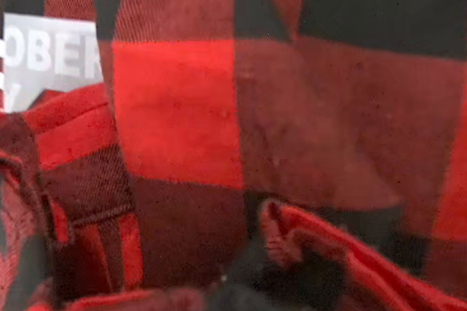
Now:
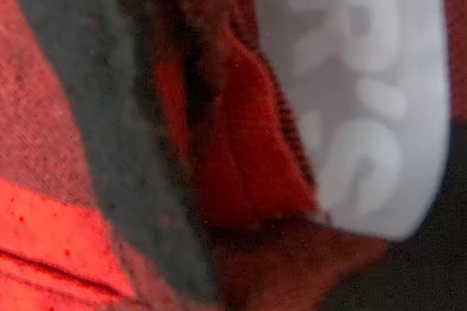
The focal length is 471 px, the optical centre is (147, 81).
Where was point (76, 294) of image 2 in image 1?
out of view
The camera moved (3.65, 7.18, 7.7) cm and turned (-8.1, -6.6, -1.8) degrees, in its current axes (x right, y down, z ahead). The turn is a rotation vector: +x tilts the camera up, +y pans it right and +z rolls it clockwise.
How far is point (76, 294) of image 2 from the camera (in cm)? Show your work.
Same point in image 1: out of view, so can't triangulate
Estimated depth ≈ 9.3 cm
